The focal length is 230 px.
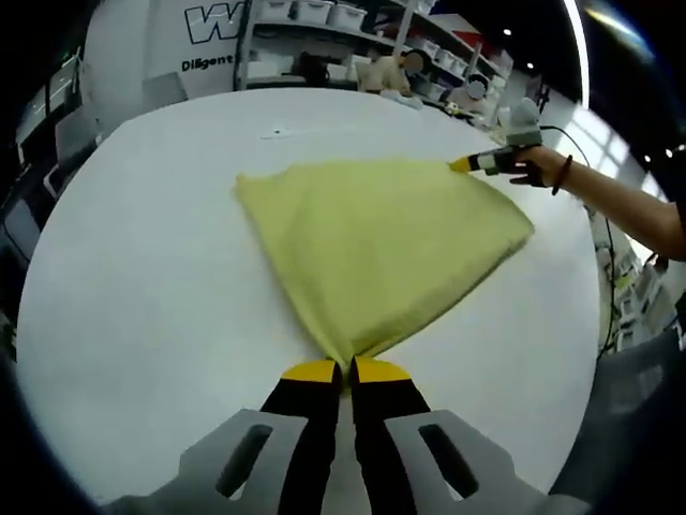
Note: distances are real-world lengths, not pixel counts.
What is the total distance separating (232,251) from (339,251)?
8.3 centimetres

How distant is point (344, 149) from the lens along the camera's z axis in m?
0.320

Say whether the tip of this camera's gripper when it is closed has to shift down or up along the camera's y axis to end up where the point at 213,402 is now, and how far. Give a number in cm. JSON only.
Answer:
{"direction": "down", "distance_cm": 3.0}

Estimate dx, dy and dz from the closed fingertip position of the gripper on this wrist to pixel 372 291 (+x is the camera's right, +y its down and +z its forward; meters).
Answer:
(0.018, -0.029, 0.022)

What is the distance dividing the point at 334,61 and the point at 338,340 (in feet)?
9.678

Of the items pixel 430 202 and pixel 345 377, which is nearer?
pixel 345 377

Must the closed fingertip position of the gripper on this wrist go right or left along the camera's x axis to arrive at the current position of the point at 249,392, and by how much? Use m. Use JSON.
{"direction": "left", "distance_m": 0.052}

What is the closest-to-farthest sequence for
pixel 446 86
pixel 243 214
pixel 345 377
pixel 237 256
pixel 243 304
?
1. pixel 345 377
2. pixel 243 304
3. pixel 237 256
4. pixel 243 214
5. pixel 446 86

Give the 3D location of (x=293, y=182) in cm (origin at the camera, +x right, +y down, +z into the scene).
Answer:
(-5.4, -7.3, 21.0)

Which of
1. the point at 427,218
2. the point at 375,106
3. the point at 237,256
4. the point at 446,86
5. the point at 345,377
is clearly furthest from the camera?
the point at 446,86

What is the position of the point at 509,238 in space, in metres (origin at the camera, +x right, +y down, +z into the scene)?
(0.199, -0.023, 0.228)

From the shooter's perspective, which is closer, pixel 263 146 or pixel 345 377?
pixel 345 377

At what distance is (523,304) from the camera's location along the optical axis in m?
0.184

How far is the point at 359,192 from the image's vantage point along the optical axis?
21.8 cm

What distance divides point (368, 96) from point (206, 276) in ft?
3.403

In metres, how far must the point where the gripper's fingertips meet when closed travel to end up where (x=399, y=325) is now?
0.038

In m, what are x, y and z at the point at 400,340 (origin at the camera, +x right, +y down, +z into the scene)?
(0.033, 0.052, 0.134)

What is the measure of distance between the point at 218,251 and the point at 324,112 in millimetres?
473

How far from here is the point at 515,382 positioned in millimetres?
125

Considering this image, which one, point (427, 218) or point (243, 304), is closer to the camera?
point (243, 304)

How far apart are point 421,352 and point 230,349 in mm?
120

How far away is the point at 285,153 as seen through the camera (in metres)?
0.279

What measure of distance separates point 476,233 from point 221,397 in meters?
0.261

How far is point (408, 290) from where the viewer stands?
0.152 m

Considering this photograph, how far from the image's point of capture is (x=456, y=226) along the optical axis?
21.2 centimetres

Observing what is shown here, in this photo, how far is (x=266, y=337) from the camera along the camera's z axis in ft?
0.408

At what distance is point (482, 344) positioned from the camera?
5.75 inches
